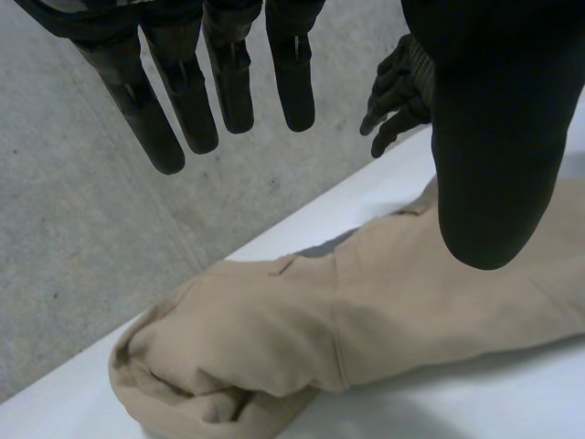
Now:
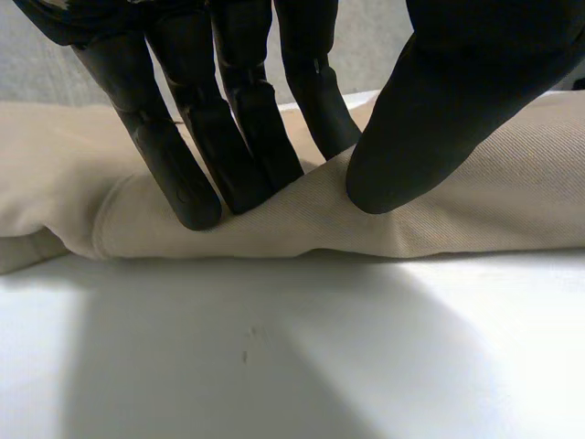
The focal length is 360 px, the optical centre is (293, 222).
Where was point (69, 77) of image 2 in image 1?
[181, 231]
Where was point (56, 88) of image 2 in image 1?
[175, 243]
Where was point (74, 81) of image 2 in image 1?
[185, 233]
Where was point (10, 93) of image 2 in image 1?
[148, 261]
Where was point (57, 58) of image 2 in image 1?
[170, 221]
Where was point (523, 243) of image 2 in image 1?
out of view
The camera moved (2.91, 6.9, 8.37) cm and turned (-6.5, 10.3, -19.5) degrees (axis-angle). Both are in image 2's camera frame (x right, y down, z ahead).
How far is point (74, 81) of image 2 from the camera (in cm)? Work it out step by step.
In image 1: (185, 233)
Lens distortion: small
Corrected for the turn = (185, 233) rotated by (6.5, -10.3, 19.5) degrees = (119, 141)
Parallax in y = 141 - 81 = 60 px
Pixels from centre = 141 - 222 = -81 px
Depth = (focal length * move down - pixels from centre * move ahead) / parallax = (360 * 6.9 - (-81) * 8.37) / 60 = (2484 - (-677.97)) / 60 = 3161.97 / 60 = 52.7 cm
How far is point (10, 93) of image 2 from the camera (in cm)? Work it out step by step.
In image 1: (148, 261)
Lens distortion: small
Corrected for the turn = (148, 261) rotated by (6.5, -10.3, 19.5) degrees = (69, 155)
Parallax in y = 155 - 93 = 62 px
Pixels from centre = 155 - 222 = -67 px
Depth = (focal length * move down - pixels from centre * move ahead) / parallax = (360 * 6.9 - (-67) * 8.37) / 62 = (2484 - (-560.79)) / 62 = 3044.79 / 62 = 49.1 cm
